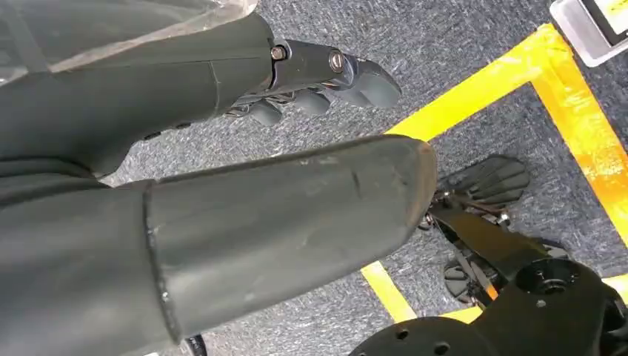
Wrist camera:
**Question:** If you stretched a string from the spot at [453, 38] straight to the spot at [498, 35], how long would it be?
A) 10.4cm B) 6.6cm C) 16.4cm
**Answer:** B)

**Question:** Say the depth of the spot at [248, 133].
A) 139.4cm B) 257.7cm C) 75.4cm
**Answer:** C)

**Question:** please estimate depth for the spot at [498, 35]
A) 33.7cm B) 16.0cm C) 48.9cm D) 23.3cm
**Answer:** C)

**Question:** distance camera the spot at [481, 261]
A) 33.1cm B) 59.4cm
**Answer:** A)

**Question:** Is the spot at [224, 138] farther from the camera than the spot at [453, 38]?
A) Yes B) No
**Answer:** A)

**Question:** distance camera the spot at [590, 18]
A) 308.7cm B) 43.9cm C) 84.1cm D) 161.1cm
**Answer:** B)

**Question:** What's the range from the camera to the spot at [346, 314]?
A) 81.9cm B) 56.0cm
**Answer:** A)

**Question:** Distance of the spot at [590, 18] relative to the spot at [224, 138]?
A) 173.8cm B) 111.6cm C) 71.6cm D) 270.6cm
**Answer:** C)

